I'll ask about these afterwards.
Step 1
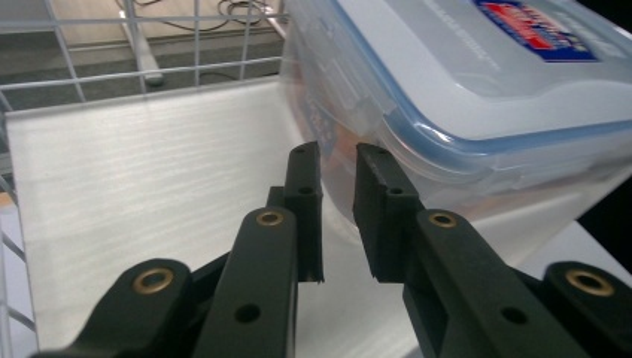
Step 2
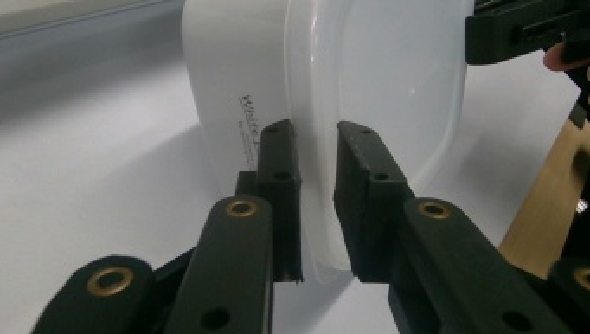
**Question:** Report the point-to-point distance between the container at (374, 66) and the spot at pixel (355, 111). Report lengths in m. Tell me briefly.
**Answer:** roughly 0.019 m

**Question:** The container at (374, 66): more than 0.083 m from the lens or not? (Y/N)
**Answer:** Y

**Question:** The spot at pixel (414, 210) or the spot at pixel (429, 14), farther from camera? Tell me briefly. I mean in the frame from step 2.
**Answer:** The spot at pixel (429, 14), I'd say.

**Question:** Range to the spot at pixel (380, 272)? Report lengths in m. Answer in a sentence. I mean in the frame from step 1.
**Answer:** The spot at pixel (380, 272) sits about 0.088 m away.

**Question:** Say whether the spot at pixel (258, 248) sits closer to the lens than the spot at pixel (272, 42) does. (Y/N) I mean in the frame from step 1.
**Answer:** Y

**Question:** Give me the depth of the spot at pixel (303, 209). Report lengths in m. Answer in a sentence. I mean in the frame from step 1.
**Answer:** It's roughly 0.085 m from the lens.

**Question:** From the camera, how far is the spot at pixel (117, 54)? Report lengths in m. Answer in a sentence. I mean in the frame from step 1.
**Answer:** Its depth is about 1.350 m.

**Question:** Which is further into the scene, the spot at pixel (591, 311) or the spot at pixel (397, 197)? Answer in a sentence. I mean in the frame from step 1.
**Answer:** That would be the spot at pixel (397, 197).

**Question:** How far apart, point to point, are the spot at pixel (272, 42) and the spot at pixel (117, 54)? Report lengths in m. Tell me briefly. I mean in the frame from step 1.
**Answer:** Roughly 0.730 m in a straight line.

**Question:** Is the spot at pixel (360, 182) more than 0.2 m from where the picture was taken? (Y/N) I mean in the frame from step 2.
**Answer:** N

